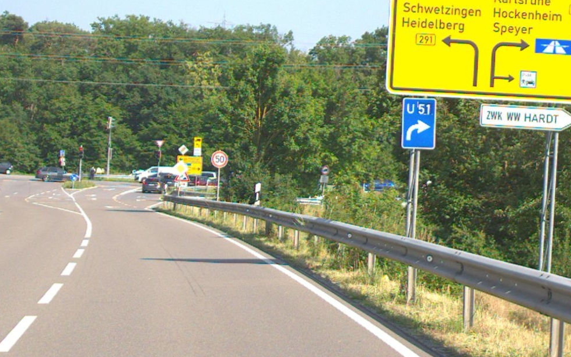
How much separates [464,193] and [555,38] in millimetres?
12638

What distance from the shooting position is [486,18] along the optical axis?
30157mm

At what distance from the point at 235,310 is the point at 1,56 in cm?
5322

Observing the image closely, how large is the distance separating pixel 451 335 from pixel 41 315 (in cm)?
449

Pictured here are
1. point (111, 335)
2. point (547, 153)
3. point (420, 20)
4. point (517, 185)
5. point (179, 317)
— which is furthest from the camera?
point (517, 185)

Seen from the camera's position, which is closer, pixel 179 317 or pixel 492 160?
pixel 179 317

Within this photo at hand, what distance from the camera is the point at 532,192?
40.7 metres

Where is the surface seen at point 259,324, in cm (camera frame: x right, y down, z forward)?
(-25, 140, 1936)

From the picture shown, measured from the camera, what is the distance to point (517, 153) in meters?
38.3

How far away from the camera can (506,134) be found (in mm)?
38549

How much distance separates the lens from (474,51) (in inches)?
1187

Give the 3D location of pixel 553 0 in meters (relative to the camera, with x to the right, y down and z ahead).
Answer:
(4.04, -2.67, 30.19)

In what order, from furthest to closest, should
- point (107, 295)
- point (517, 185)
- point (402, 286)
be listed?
point (517, 185) > point (402, 286) > point (107, 295)

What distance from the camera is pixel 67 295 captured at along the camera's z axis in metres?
23.3

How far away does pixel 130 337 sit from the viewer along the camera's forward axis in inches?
708

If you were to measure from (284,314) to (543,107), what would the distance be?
16673mm

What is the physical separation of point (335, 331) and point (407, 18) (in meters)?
12.3

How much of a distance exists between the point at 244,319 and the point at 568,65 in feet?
39.2

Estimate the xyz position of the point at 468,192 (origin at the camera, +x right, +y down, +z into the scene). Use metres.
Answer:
(3.88, 0.29, 42.52)

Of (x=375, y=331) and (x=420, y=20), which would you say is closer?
(x=375, y=331)

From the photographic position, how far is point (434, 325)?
62.0 feet

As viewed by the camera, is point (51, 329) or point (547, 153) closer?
point (51, 329)

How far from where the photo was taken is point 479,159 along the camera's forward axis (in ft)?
132
